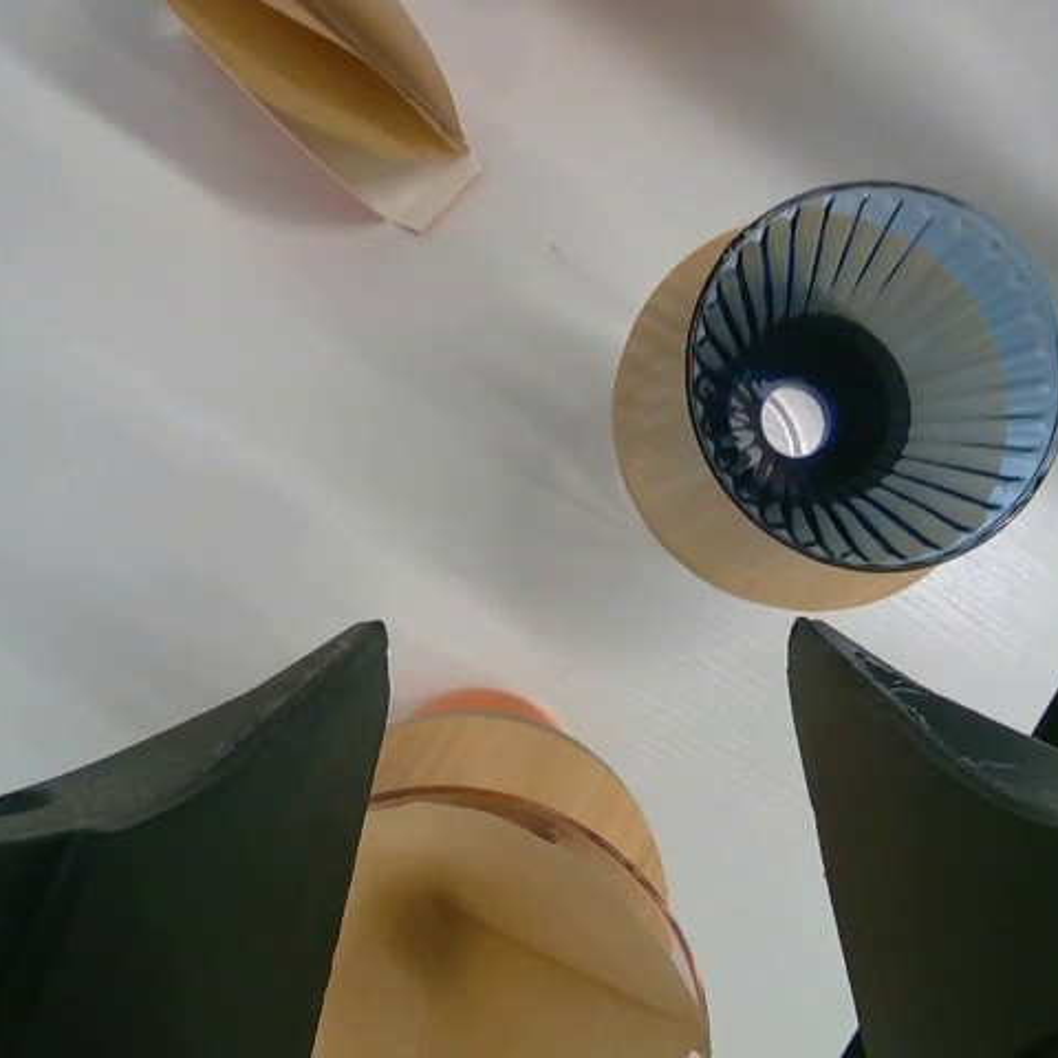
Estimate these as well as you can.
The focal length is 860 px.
| the filter located at x=843, y=386 measured width (meters) | 0.123 |
